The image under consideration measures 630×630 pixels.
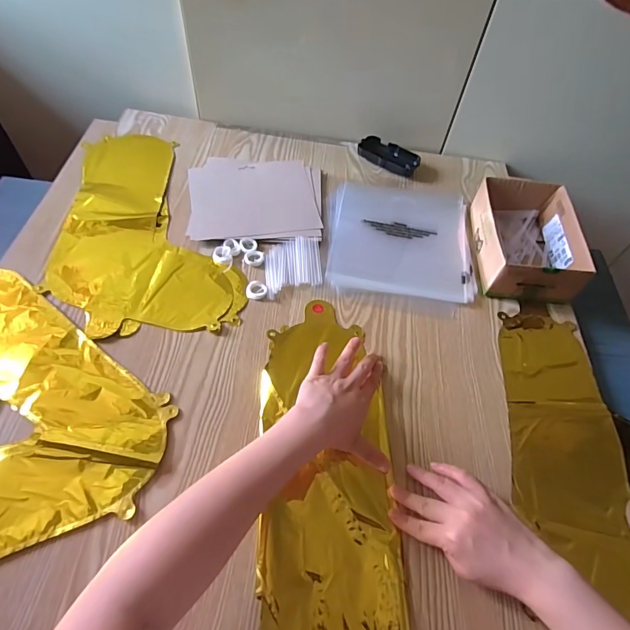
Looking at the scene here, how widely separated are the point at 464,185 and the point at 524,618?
633 mm

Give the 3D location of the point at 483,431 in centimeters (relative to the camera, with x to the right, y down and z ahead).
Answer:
(19.7, 13.6, 49.2)

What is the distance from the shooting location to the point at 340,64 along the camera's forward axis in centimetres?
72.1

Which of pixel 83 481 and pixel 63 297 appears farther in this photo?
pixel 63 297

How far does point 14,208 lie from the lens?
708 mm

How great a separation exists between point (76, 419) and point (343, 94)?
668mm

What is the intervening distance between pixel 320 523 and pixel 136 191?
0.561 metres

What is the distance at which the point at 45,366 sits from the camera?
0.492 meters

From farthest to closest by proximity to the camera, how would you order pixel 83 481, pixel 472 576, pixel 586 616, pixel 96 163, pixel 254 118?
pixel 254 118 → pixel 96 163 → pixel 83 481 → pixel 472 576 → pixel 586 616

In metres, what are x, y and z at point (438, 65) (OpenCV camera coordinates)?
(0.206, -0.417, 0.703)

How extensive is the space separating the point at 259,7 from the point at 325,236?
37.2 cm

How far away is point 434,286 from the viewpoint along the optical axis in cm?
60.7

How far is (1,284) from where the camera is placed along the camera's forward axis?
0.556m

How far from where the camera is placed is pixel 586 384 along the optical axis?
1.759ft

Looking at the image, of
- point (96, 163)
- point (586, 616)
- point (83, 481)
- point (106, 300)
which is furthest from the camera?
point (96, 163)

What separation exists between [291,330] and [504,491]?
1.004 feet

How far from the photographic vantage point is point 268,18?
0.664 meters

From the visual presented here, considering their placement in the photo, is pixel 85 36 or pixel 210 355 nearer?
pixel 210 355

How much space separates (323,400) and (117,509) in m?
0.229

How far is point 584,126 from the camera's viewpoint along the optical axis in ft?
2.585

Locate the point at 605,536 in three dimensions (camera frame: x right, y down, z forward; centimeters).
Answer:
(30.1, 22.9, 43.5)

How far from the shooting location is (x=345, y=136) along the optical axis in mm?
806

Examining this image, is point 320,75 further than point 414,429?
Yes
